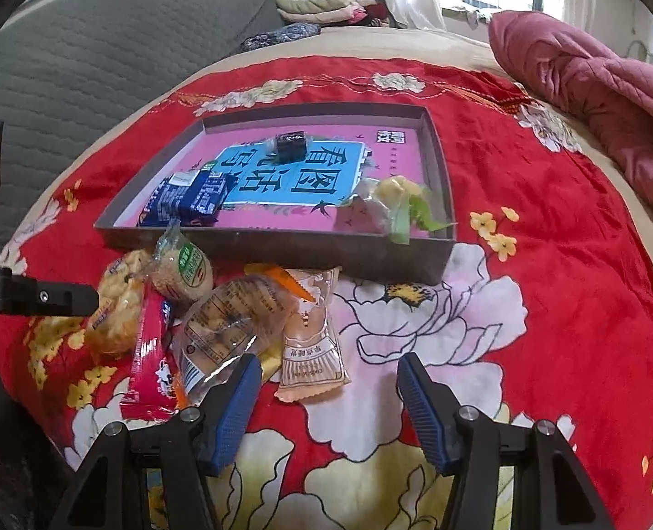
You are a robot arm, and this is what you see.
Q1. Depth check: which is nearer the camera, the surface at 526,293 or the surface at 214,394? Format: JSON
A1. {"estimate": "surface at 214,394"}

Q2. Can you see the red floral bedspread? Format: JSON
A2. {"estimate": true}

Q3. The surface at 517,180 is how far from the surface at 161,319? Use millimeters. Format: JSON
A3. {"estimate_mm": 308}

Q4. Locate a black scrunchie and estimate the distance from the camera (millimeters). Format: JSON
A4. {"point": null, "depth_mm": null}

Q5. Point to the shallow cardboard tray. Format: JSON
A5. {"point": [289, 254]}

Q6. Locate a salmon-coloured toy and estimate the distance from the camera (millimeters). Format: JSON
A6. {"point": null, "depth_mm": null}

